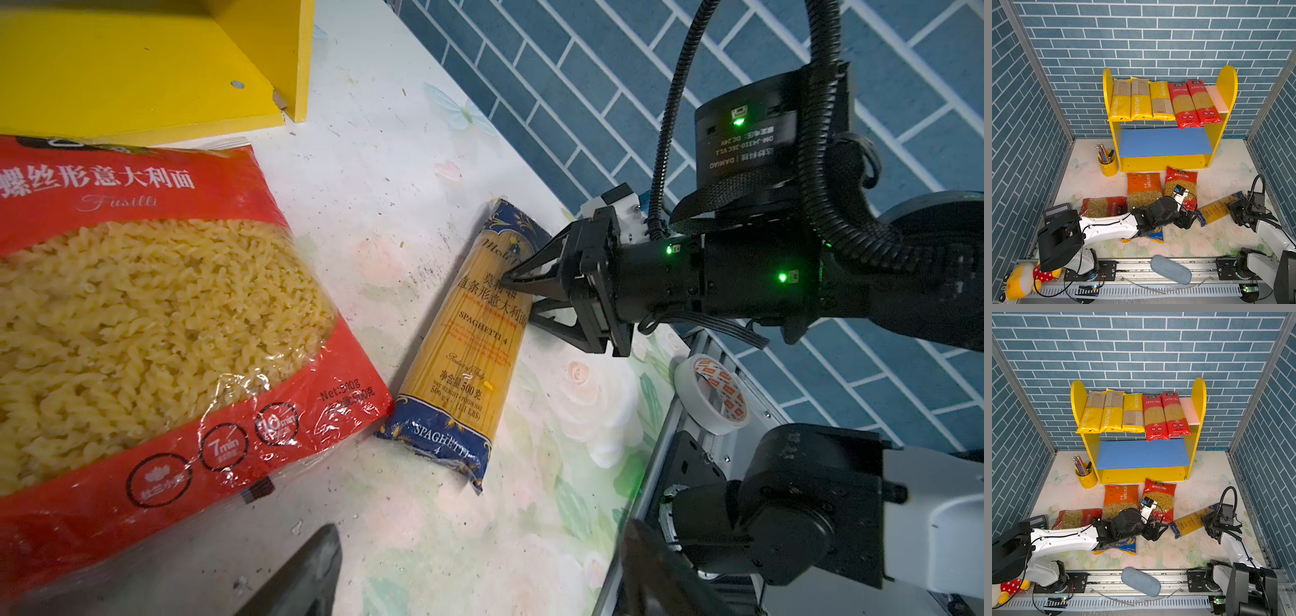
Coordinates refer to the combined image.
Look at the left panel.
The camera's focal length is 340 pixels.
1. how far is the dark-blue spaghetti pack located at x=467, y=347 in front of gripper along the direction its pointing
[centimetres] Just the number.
17.2
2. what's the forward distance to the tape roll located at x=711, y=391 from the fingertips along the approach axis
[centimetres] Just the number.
28.4
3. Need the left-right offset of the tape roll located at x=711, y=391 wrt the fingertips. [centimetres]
29.0 right
